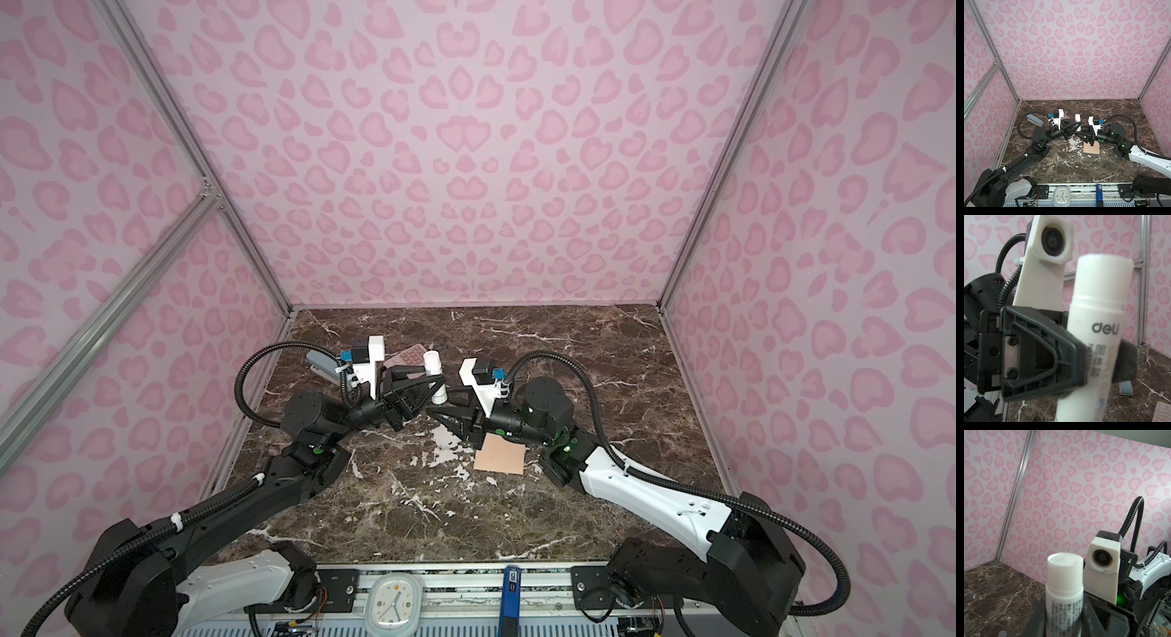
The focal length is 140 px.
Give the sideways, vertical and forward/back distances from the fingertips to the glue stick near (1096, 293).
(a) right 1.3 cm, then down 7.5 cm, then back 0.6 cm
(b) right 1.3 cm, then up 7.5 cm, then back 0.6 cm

b

